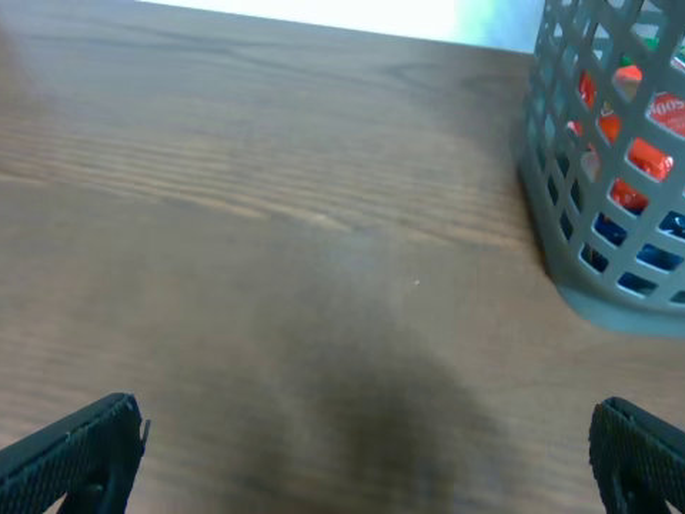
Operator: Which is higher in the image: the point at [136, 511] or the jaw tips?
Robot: the jaw tips
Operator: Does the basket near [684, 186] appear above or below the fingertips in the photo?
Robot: above
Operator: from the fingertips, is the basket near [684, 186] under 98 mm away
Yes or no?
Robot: no
